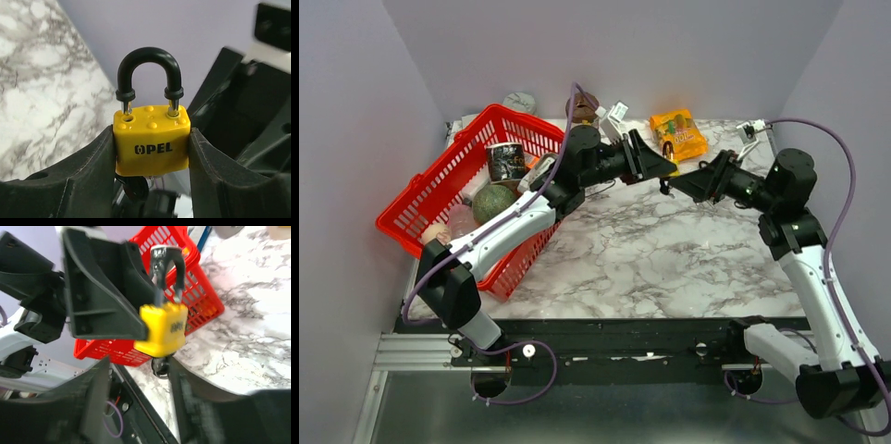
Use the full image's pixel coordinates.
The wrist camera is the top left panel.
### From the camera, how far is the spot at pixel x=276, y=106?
18.3cm

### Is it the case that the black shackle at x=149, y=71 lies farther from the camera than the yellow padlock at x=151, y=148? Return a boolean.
True

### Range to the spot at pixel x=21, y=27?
51.1cm

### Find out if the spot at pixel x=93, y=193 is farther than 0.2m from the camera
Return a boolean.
False

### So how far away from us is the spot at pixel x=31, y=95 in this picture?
48.1cm

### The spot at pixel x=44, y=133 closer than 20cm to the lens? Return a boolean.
False

